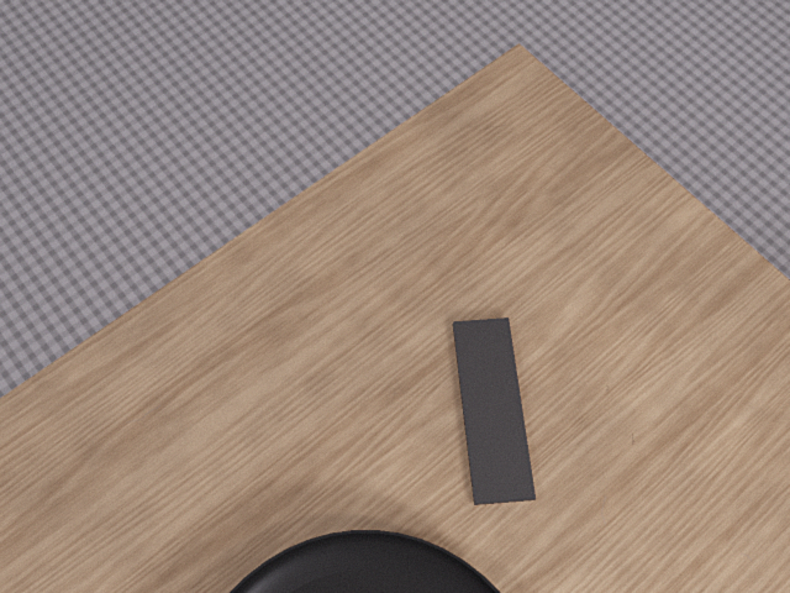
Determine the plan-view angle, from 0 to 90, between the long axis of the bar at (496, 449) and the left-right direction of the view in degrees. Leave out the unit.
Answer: 85
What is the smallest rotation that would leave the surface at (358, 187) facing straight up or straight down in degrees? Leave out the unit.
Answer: 0
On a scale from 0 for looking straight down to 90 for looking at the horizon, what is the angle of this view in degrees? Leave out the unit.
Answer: 25
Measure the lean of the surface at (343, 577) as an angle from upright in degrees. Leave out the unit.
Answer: 89
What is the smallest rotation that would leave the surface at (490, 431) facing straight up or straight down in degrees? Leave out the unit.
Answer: 0
